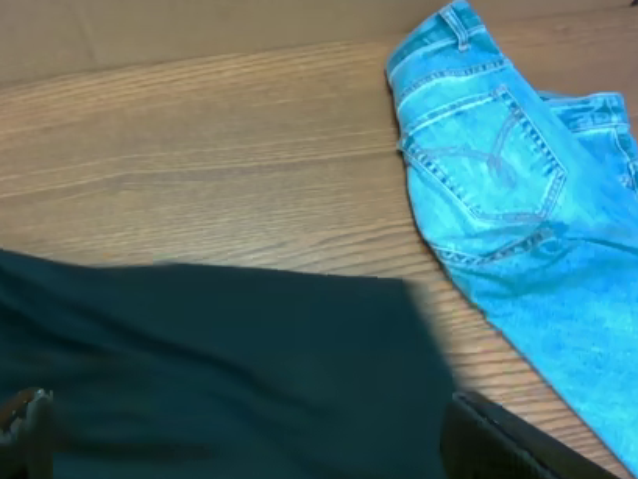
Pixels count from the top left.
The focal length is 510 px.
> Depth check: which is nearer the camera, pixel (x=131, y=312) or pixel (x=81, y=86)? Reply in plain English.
Pixel (x=131, y=312), by the look of it.
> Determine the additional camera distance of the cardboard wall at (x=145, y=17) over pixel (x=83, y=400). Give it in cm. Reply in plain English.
Just about 12.1 cm.
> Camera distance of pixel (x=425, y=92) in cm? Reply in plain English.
Estimated at 52.6 cm.
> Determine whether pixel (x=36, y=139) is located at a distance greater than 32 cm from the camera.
Yep.
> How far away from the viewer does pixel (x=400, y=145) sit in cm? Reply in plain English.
It's roughly 52.6 cm from the lens.
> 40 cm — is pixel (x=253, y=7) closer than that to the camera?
Nope.
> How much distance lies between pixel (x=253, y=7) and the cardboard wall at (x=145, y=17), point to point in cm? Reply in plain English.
I'd say 11.6 cm.
